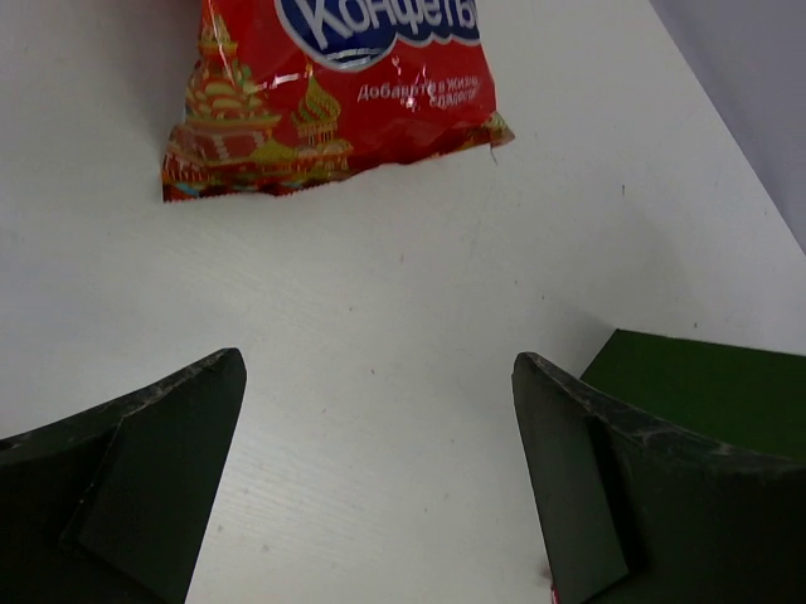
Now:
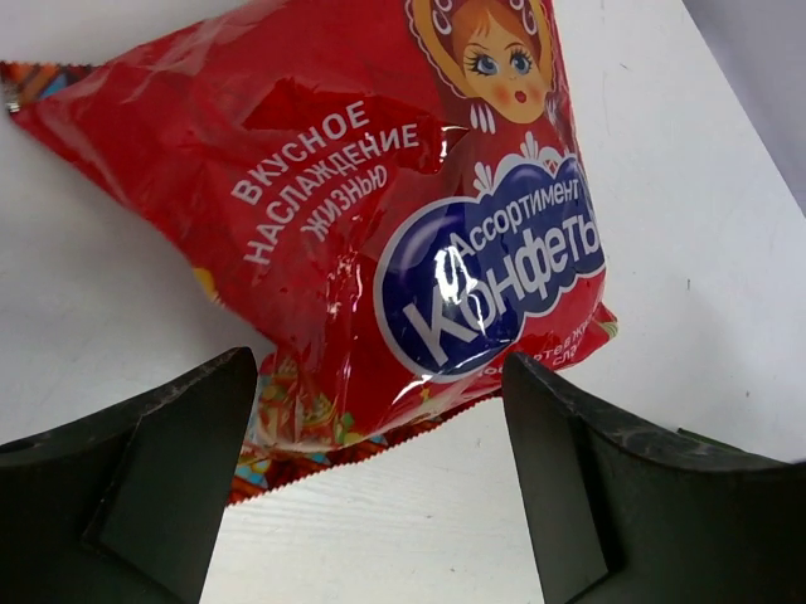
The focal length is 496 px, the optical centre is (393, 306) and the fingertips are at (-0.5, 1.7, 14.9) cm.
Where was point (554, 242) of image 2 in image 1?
[429, 1]
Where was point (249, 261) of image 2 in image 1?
out of view
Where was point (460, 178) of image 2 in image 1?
out of view
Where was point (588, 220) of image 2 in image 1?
[465, 2]
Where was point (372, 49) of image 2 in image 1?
out of view
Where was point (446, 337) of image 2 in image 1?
[326, 27]
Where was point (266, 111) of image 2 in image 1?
out of view
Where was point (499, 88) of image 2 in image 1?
out of view
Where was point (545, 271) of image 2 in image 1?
[418, 13]
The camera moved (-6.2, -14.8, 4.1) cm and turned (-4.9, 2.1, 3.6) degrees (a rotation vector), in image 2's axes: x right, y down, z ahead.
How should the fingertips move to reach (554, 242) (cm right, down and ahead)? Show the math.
Match in image 1: (429, 1)
Lens distortion: small
Without the rotation = (429, 1) rotated by (4.9, -2.1, -3.6) degrees = (391, -62)
Parallax in y = -62 - 242 = -304 px
Pixels from centre = -62 - 306 = -368 px
Depth = (focal length * move down - pixels from centre * move ahead) / parallax = (496 * (-14.8) - (-368) * 4.1) / (-304) = (-7340.8 - (-1508.8)) / (-304) = -5832 / (-304) = 19.2 cm
Right of the camera = (x - centre x) * depth / focal length = (554 - 393) * 19.2 / 496 = 6.2 cm
Down from the camera = (y - centre y) * depth / focal length = (242 - 306) * 19.2 / 496 = -2.5 cm
From the fingertips = (right, down, depth) - fingertips = (6.2, -2.5, 19.2) - (-0.5, 1.7, 14.9) = (6.7, -4.2, 4.3) cm
Between the fingers? no
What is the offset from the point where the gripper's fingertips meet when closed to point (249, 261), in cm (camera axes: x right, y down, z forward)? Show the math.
Match in image 1: out of view, so can't triangulate
Estimated depth ≈ 14.0 cm
Right of the camera = (x - centre x) * depth / focal length = (249 - 393) * 14.0 / 496 = -4.1 cm
Down from the camera = (y - centre y) * depth / focal length = (261 - 306) * 14.0 / 496 = -1.3 cm
From the fingertips = (right, down, depth) - fingertips = (-4.1, -1.3, 14.0) - (-0.5, 1.7, 14.9) = (-3.6, -3.0, -0.9) cm
Between the fingers? no
